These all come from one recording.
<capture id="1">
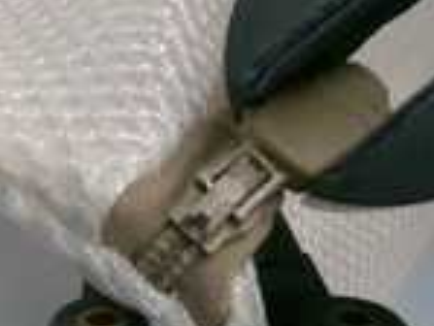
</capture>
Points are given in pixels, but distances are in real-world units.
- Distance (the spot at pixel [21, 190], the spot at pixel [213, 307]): 2.5 centimeters.
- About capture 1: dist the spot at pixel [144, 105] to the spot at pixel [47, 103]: 1.2 centimeters.
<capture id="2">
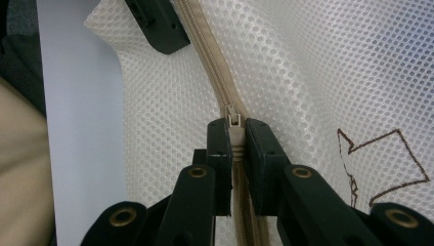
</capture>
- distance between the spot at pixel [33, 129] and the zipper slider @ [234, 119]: 21.5 centimeters.
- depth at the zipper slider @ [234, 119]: 10.2 centimeters.
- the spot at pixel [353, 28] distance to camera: 15.8 centimeters.
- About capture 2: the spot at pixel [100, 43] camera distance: 17.0 centimeters.
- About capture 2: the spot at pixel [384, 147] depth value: 14.2 centimeters.
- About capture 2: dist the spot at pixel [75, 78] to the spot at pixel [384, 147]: 22.1 centimeters.
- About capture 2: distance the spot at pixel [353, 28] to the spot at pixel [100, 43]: 18.8 centimeters.
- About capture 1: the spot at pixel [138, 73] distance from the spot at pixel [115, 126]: 0.8 centimeters.
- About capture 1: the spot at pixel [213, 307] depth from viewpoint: 7.0 centimeters.
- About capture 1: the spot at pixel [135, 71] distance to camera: 7.6 centimeters.
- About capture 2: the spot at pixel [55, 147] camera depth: 16.2 centimeters.
